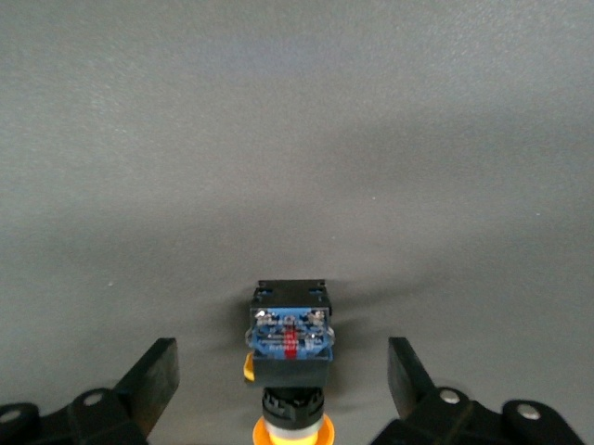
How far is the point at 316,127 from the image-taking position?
157 millimetres

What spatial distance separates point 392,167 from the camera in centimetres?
16.2

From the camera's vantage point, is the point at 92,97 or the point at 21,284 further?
the point at 21,284

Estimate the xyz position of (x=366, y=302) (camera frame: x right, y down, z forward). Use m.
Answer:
(0.033, 0.039, 0.180)

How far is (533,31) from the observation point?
0.486 ft

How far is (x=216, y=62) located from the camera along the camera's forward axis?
150 mm

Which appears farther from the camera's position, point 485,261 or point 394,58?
point 485,261

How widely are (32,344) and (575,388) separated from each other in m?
0.29

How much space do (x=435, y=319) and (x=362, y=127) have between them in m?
0.10

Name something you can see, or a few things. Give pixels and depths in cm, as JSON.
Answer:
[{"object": "yellow-capped button", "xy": [289, 347], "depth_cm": 15.4}]

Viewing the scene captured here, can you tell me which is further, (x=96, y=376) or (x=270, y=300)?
(x=96, y=376)

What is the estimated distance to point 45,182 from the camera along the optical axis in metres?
0.16

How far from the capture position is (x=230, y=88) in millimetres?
153

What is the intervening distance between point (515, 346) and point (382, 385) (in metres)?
0.07

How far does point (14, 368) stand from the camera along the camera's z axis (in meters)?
0.19

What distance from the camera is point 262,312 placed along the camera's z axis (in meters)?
0.15

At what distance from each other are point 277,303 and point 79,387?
0.411 ft

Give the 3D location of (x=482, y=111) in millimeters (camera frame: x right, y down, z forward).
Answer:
(80, -49, 156)
